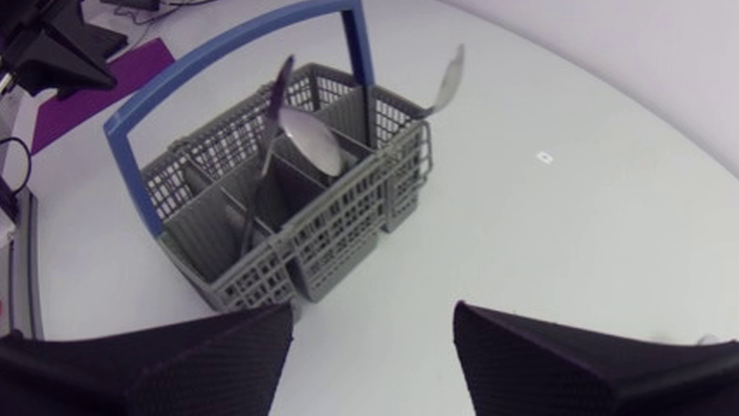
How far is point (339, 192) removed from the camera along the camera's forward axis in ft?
0.88

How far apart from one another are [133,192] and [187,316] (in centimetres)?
16.7

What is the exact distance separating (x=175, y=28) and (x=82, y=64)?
2.497 feet

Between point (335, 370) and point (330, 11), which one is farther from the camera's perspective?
point (335, 370)

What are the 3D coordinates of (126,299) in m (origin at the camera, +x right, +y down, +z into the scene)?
(-0.252, 0.094, 0.344)

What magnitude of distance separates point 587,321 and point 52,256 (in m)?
0.61

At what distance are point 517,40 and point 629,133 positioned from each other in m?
0.29

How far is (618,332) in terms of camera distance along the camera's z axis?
29.4 centimetres

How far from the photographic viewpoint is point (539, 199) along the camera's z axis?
15.79 inches

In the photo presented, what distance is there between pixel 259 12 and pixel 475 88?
56.5cm

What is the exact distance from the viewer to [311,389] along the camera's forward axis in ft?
0.94

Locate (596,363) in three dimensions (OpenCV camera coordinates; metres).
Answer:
(0.036, 0.025, 0.052)

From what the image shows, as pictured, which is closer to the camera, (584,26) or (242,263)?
(242,263)

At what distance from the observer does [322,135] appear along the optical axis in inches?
7.93

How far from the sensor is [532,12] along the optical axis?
0.63m

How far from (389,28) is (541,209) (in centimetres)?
47.9

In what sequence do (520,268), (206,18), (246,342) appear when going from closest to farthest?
(246,342)
(520,268)
(206,18)

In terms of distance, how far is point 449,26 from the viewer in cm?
69.2

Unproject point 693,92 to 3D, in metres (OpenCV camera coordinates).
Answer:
(0.502, -0.182, 0.437)

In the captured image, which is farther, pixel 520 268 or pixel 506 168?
pixel 506 168

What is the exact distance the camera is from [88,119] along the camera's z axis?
583 mm

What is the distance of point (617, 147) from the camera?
0.45m

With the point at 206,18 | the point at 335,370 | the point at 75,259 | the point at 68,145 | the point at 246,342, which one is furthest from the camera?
the point at 206,18
